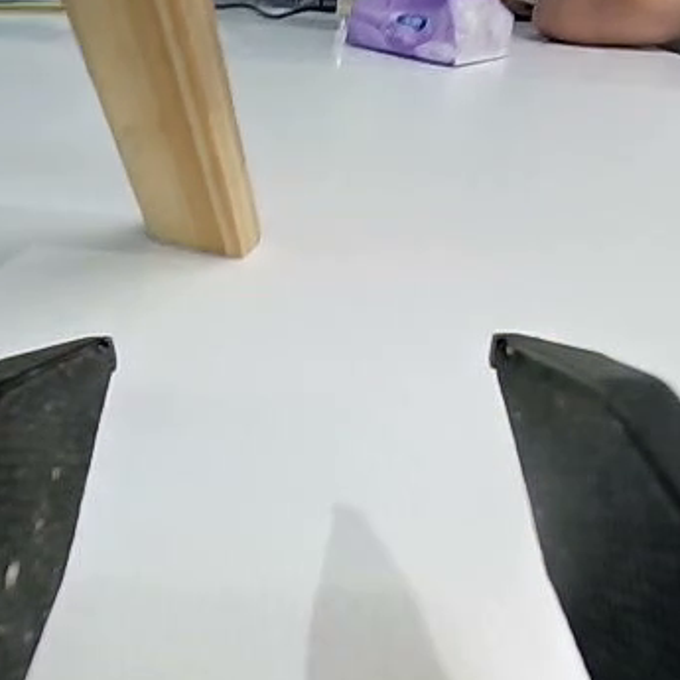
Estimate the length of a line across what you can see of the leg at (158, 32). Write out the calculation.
True span: about 4.0 cm
Endpoints: (84, 50), (213, 20)
Apparent span = sqrt((213 - 84)^2 + (50 - 20)^2) = 132 px
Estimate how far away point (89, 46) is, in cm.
17.1
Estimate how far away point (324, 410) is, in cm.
14.6
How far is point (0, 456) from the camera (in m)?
0.067
